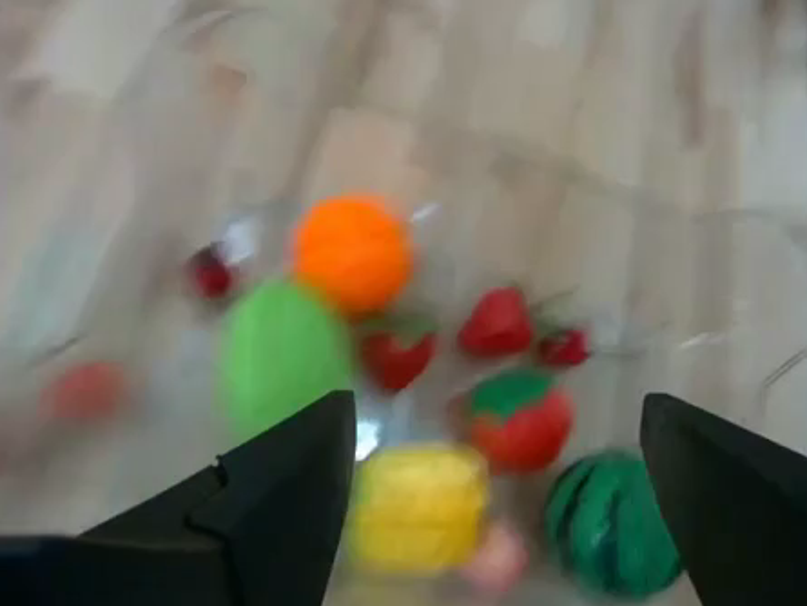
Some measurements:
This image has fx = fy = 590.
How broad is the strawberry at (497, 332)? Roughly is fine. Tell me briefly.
31 millimeters or so.

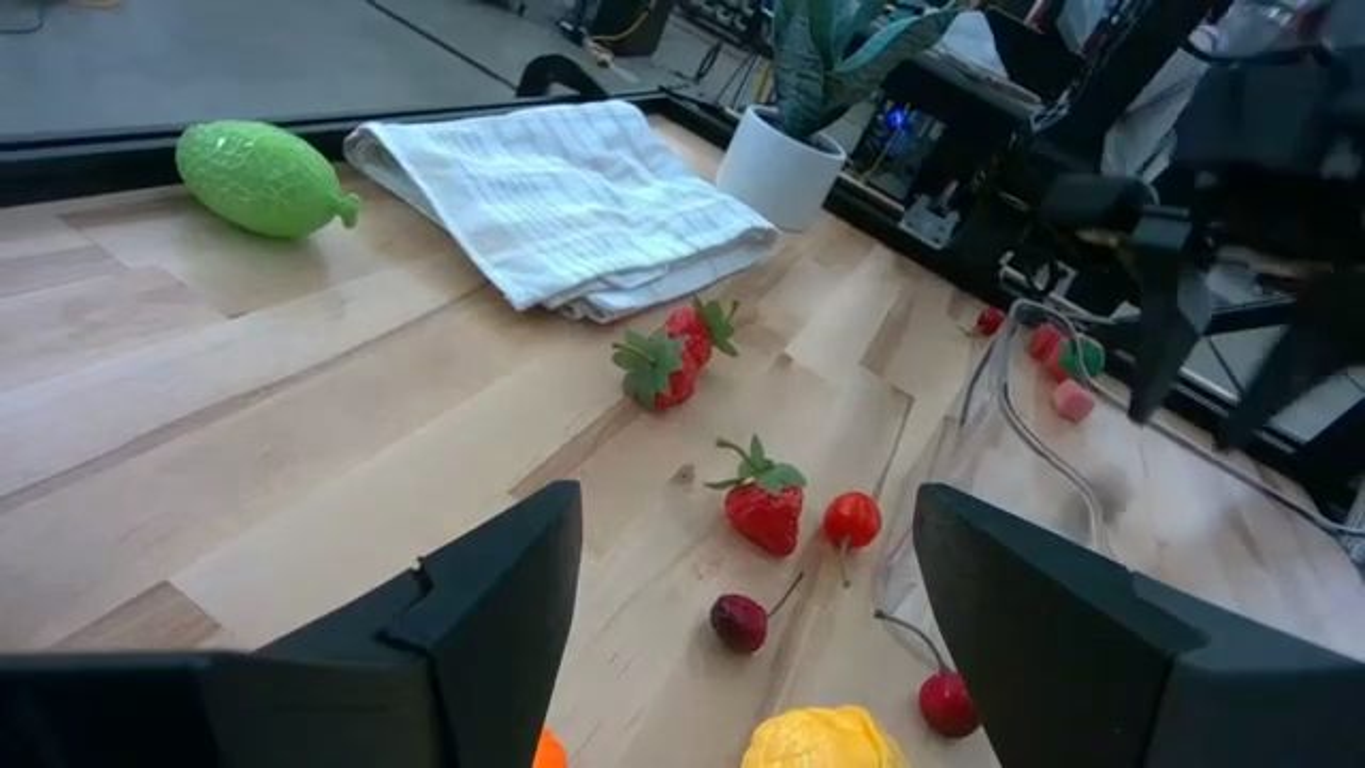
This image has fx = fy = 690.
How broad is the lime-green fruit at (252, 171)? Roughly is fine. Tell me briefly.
47 millimeters or so.

